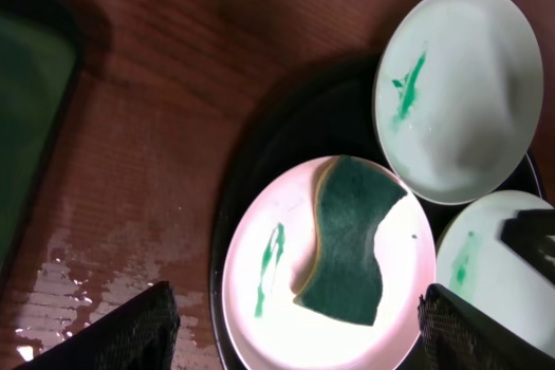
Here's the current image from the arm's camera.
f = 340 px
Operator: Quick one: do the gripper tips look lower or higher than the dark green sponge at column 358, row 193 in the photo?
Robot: lower
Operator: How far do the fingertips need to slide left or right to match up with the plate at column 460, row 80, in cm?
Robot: 14.6 centimeters right
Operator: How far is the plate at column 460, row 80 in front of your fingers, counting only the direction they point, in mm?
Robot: 249 millimeters
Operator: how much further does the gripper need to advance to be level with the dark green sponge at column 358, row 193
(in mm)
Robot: 149 millimeters
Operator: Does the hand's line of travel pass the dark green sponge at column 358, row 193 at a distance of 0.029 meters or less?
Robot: no
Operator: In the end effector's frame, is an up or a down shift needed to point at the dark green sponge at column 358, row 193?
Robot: down
